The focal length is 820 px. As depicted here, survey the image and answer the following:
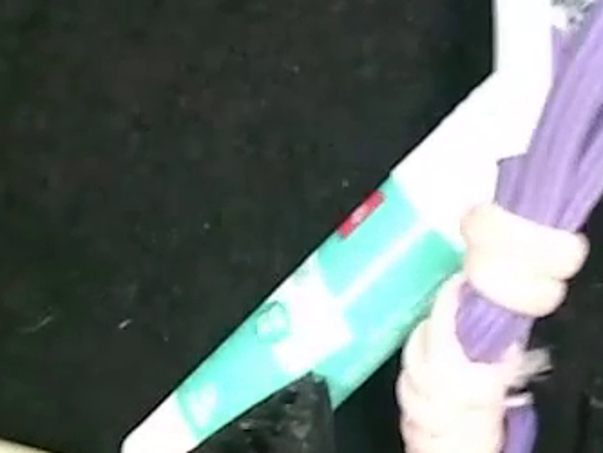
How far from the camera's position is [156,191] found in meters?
0.129

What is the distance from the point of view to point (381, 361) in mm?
130

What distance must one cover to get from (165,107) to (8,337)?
0.151 ft

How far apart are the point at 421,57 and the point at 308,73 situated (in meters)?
0.017

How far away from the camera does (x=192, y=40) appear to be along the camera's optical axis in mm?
124

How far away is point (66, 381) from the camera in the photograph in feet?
0.457

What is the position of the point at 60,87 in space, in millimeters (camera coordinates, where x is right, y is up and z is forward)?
(-35, 20, 126)

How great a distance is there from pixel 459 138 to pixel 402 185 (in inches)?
0.43

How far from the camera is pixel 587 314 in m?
0.134

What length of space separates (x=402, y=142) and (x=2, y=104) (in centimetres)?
5.9

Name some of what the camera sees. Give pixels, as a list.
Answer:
- purple zipper cord [556,122]

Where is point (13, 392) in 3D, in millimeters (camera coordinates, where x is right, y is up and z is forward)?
(-47, -28, 140)

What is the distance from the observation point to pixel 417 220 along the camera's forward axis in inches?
4.68

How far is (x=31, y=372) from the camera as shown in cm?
13.9

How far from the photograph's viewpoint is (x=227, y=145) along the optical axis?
0.128m
